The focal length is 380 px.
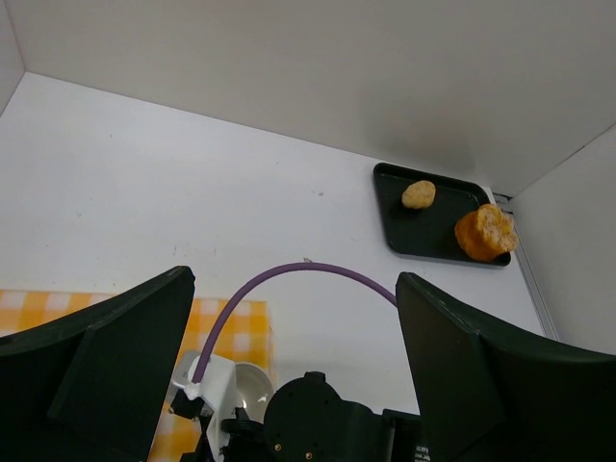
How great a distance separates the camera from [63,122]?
646 millimetres

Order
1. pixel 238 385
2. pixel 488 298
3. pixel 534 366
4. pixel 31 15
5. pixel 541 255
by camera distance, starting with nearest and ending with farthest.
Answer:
pixel 534 366 < pixel 238 385 < pixel 31 15 < pixel 488 298 < pixel 541 255

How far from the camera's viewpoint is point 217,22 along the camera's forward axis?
24.05 inches

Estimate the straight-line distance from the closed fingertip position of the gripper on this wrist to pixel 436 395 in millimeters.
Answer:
67

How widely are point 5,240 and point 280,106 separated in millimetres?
516

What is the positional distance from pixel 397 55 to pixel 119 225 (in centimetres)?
55.8

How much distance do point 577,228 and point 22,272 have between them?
1103 mm

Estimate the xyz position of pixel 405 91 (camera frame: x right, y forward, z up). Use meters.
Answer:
(0.194, 0.749, 0.284)

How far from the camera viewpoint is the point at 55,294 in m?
0.50

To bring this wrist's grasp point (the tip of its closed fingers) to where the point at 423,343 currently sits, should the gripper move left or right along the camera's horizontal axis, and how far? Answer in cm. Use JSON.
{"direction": "right", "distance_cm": 4.2}

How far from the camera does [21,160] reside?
587mm

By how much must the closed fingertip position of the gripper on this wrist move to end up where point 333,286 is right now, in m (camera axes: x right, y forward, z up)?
(0.052, 0.537, -0.077)

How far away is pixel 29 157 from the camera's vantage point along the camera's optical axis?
0.59m

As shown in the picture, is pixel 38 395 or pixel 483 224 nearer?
pixel 38 395

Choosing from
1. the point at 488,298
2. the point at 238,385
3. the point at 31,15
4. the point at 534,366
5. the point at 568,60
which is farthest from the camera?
the point at 488,298

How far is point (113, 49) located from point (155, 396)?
706 mm

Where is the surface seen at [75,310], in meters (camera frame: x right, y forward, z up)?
(-0.308, 0.497, -0.101)

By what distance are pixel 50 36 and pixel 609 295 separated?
118.5cm

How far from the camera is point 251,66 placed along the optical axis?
0.69 meters

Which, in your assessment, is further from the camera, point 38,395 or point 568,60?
point 568,60

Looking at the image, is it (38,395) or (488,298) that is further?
(488,298)

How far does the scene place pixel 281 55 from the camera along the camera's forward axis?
666 millimetres

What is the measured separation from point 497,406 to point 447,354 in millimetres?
26

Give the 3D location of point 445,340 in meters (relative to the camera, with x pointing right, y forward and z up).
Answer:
(0.036, 0.099, -0.028)

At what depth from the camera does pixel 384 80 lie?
28.41 inches

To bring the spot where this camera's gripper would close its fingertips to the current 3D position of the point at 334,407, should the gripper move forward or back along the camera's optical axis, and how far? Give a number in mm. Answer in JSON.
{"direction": "forward", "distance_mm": 96}

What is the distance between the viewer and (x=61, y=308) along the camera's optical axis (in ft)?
1.61
